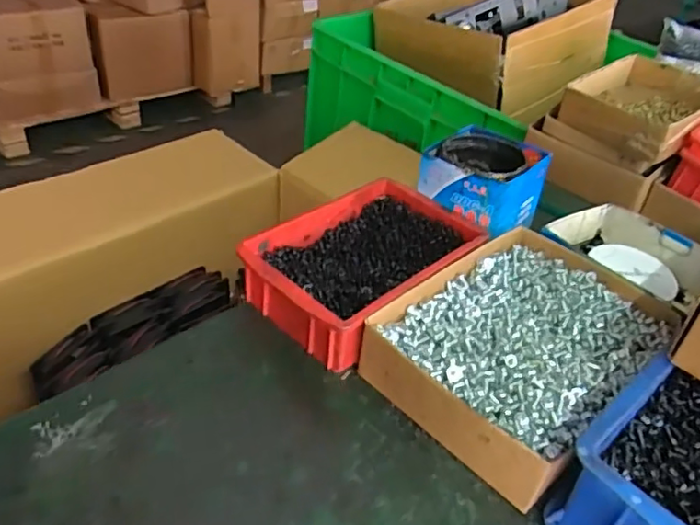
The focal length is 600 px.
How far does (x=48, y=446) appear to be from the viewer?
395 millimetres

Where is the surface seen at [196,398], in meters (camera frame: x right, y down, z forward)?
(-0.112, 0.100, 0.438)

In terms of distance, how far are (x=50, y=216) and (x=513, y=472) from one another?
67.5 centimetres

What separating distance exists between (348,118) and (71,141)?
164.4 centimetres

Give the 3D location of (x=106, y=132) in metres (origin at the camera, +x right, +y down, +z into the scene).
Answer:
(-0.980, -0.521, 2.417)

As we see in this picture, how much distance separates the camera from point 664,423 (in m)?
0.387

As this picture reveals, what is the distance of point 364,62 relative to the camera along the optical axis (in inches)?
39.77

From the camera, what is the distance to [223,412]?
431mm

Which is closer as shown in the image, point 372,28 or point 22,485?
point 22,485

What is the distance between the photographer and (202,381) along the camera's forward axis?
454mm

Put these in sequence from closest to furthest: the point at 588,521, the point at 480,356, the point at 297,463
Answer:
the point at 588,521 < the point at 297,463 < the point at 480,356

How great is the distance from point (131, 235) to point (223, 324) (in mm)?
367

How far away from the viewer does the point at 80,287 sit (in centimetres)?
77.4

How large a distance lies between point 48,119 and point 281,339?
84.47 inches

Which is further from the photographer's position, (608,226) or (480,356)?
(608,226)

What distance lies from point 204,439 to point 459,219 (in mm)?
305

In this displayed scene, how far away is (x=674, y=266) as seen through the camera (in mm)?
609

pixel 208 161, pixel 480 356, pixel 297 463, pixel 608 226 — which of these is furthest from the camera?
pixel 208 161

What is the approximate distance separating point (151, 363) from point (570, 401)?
1.019 feet

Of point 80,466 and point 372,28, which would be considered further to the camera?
point 372,28

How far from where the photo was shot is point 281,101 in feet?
8.965

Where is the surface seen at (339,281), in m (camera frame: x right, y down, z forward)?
(-0.008, 0.016, 0.504)

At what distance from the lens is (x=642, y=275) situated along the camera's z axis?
583mm
